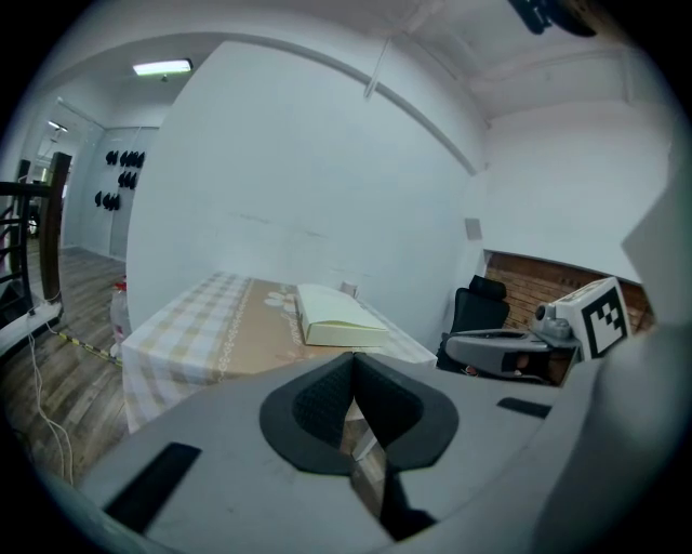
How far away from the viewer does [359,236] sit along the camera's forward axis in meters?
0.915

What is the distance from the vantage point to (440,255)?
123.1cm

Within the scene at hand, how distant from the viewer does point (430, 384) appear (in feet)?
0.192

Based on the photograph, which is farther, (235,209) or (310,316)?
(235,209)

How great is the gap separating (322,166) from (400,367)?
3.006ft

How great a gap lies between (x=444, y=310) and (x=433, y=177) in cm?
117.9

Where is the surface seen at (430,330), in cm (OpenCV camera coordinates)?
(77.7, 52.9, 141.5)

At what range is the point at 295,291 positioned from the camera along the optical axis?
746 mm

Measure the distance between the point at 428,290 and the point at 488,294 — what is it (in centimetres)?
55.6

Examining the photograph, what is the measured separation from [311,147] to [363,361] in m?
0.947

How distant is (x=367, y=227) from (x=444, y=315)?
120.5 cm

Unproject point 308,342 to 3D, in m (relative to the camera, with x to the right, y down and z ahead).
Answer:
(-0.099, 0.165, 0.376)

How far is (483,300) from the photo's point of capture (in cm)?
116.9

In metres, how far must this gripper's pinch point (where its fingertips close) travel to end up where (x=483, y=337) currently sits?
0.148

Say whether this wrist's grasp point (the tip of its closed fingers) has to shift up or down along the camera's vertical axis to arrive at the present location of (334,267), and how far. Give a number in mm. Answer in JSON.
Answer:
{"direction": "up", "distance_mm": 94}

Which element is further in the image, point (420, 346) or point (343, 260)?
point (343, 260)

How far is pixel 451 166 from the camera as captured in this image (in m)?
1.094

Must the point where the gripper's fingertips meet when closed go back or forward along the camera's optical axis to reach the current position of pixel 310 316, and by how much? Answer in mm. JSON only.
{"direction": "forward", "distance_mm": 290}

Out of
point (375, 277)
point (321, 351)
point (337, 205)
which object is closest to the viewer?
point (321, 351)

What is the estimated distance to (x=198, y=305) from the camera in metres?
0.358

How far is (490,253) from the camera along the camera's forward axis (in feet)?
4.306

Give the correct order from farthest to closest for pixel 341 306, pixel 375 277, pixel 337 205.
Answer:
pixel 375 277 → pixel 337 205 → pixel 341 306

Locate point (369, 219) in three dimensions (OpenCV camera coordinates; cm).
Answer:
(11.6, -32.5, 91.2)

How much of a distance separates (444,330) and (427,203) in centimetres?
123.1

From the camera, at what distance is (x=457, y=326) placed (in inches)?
47.67

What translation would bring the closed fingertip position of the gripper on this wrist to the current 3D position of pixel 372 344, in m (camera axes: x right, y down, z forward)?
(0.060, 0.150, 0.343)

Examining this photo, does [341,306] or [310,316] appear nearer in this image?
[310,316]
